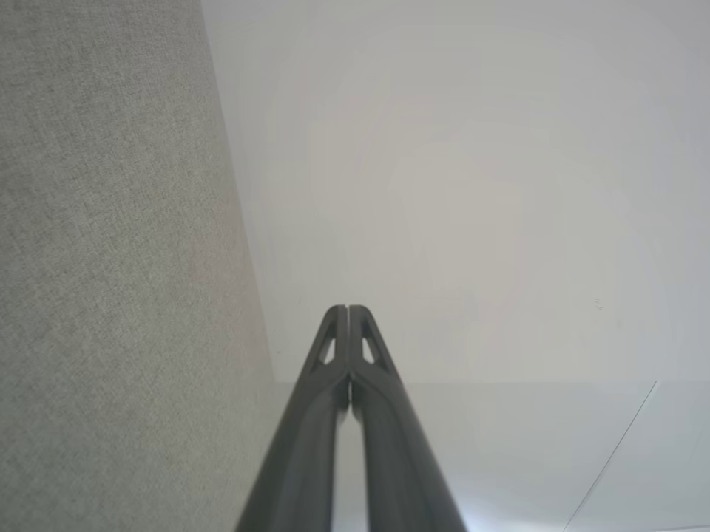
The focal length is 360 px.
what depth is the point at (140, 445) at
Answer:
Roughly 205 millimetres.
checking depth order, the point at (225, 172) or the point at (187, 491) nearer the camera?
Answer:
the point at (187, 491)
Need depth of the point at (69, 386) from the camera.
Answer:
Looks like 159 millimetres.
